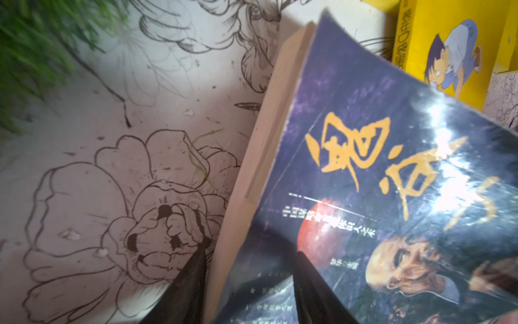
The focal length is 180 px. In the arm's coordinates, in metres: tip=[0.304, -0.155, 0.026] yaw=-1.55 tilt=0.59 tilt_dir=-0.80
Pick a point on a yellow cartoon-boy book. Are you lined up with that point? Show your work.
Yellow cartoon-boy book: pixel (448, 35)
Going straight down, the gripper lands at: (233, 244)
Error right in the image ≈ 0.187 m
Error up in the image ≈ 0.142 m
Image right, in the arm's axes = (cos(yaw), sin(yaw)) = (cos(-1.55), sin(-1.55)) = (0.021, -1.000)
Image up, in the arm's axes = (-sin(yaw), cos(yaw)) = (1.000, 0.021)
Move = error right × image right + error up × image up = 0.187 × (0.021, -1.000) + 0.142 × (1.000, 0.021) = (0.146, -0.184) m
Target = tip + move = (0.304, -0.155) + (0.146, -0.184) = (0.450, -0.339) m
Length of the move = √(0.146² + (-0.184)²) = 0.235 m
Lined up (within 0.02 m)? 0.235 ≥ 0.02, so no
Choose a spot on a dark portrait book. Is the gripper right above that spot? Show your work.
Dark portrait book: pixel (376, 184)
Going straight down, the gripper lands at: (233, 244)
Error right in the image ≈ 0.060 m
Error up in the image ≈ 0.038 m
Image right, in the arm's axes = (cos(yaw), sin(yaw)) = (cos(-1.55), sin(-1.55)) = (0.021, -1.000)
Image up, in the arm's axes = (-sin(yaw), cos(yaw)) = (1.000, 0.021)
Move = error right × image right + error up × image up = 0.060 × (0.021, -1.000) + 0.038 × (1.000, 0.021) = (0.039, -0.059) m
Target = tip + move = (0.304, -0.155) + (0.039, -0.059) = (0.343, -0.214) m
Length of the move = √(0.039² + (-0.059)²) = 0.071 m
Lined up (within 0.02 m)? 0.071 ≥ 0.02, so no
